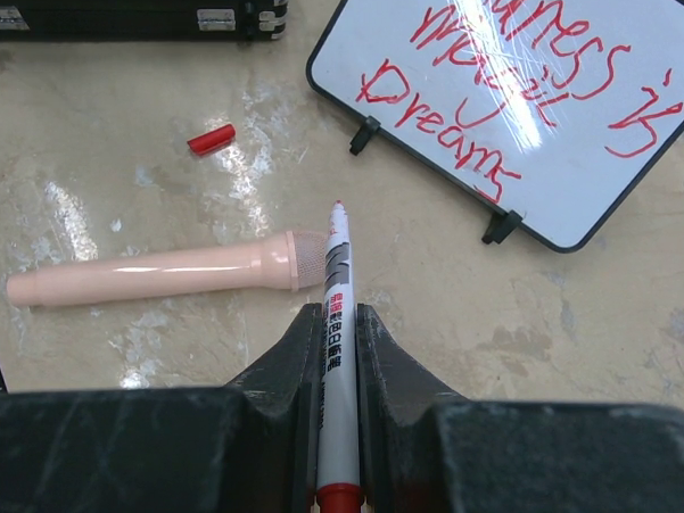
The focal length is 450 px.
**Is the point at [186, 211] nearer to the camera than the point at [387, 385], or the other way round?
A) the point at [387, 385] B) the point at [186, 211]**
A) the point at [387, 385]

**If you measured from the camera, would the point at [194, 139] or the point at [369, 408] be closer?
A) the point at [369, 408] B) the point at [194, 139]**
A) the point at [369, 408]

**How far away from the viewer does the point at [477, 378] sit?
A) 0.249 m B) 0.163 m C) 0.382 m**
C) 0.382 m

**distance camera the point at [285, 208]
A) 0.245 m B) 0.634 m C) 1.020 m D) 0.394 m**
D) 0.394 m

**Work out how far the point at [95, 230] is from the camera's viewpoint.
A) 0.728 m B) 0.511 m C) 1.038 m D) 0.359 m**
D) 0.359 m

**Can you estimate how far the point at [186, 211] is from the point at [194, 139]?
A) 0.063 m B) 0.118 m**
A) 0.063 m

